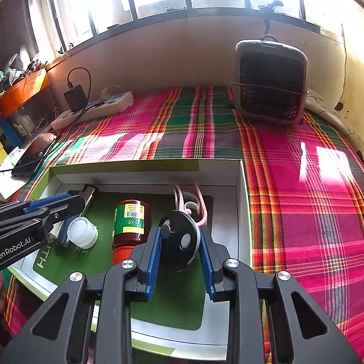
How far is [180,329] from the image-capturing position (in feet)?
0.290

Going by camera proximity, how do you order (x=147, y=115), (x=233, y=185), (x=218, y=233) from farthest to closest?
(x=147, y=115) → (x=233, y=185) → (x=218, y=233)

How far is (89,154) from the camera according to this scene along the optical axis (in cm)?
25.0

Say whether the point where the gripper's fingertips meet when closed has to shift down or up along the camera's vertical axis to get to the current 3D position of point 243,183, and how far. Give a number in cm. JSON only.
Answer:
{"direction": "up", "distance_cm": 4.0}

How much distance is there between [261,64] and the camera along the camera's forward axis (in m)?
0.179

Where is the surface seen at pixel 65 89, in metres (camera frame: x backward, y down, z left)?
(-0.447, -0.338, 0.413)

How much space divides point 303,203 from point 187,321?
0.151 meters

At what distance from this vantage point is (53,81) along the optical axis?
424 millimetres

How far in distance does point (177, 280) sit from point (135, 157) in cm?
16.3

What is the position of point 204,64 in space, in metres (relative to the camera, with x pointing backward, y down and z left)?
(-0.351, -0.290, -0.056)

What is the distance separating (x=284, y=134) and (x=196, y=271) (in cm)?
22.8

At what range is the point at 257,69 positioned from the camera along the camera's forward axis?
7.34 inches

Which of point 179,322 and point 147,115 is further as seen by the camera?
point 147,115

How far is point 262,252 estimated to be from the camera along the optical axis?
0.121 metres

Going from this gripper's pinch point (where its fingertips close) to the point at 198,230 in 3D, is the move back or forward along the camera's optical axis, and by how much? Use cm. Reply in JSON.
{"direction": "back", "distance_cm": 2.5}

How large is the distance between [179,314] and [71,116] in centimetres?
47.2

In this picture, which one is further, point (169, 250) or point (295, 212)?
point (295, 212)

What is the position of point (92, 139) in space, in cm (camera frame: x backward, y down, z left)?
(-28.4, -8.0, 16.6)

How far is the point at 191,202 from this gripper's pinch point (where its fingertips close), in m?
0.029

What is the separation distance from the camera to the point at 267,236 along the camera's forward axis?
129 millimetres

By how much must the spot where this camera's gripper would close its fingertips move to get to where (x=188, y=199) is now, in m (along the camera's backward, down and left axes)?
(-0.019, -0.026, -0.008)

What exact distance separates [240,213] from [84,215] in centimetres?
16.0

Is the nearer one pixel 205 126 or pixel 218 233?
pixel 218 233

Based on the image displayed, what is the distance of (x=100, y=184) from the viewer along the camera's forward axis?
19.0cm

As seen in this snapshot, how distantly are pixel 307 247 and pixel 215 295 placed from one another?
0.108 metres

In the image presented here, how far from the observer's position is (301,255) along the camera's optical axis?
11.0cm

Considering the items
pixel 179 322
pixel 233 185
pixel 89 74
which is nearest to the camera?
pixel 179 322
